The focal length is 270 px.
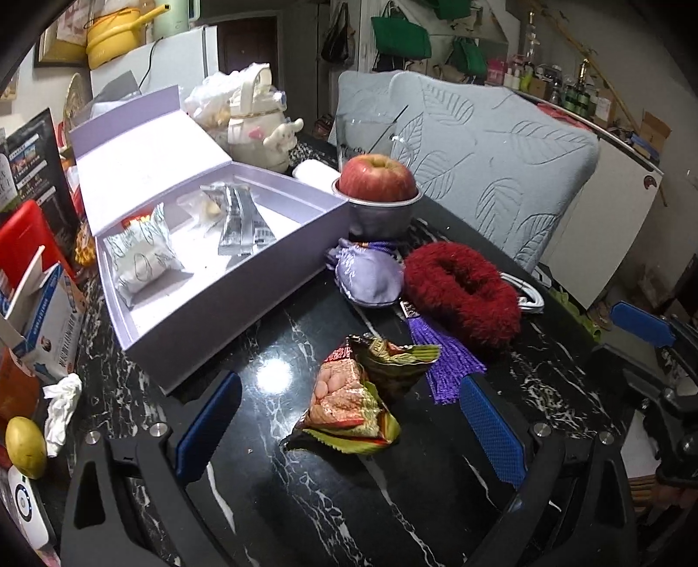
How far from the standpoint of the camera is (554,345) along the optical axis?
0.197 m

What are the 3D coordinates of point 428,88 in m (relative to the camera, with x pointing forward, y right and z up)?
(0.413, 0.167, 0.427)

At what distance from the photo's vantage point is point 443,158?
0.435 meters

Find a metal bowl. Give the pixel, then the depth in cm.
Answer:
(379, 220), 25.4 cm

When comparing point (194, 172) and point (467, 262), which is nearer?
point (467, 262)

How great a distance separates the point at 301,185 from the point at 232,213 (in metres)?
0.079

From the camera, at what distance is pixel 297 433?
0.497 ft

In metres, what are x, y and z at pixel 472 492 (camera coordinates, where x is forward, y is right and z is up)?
(0.121, 0.079, -0.125)

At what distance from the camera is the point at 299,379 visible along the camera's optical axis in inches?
7.04

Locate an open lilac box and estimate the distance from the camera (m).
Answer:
(210,244), 0.277 m

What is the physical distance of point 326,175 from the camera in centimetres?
34.7

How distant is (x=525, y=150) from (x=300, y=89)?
133.29 inches

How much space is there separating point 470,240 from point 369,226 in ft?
0.448

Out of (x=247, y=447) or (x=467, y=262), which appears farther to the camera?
(x=467, y=262)

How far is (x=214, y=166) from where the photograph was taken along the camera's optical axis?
0.310 m

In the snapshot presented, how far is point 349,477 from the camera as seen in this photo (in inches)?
5.25

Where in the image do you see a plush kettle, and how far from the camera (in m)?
(258,127), 0.318 m

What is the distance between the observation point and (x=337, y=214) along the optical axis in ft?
0.756

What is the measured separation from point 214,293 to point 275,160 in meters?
0.293

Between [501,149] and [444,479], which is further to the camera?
[501,149]

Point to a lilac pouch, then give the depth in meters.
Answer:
(371,275), 0.208 meters

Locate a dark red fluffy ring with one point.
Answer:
[463,292]

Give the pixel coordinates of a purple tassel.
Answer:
[445,362]
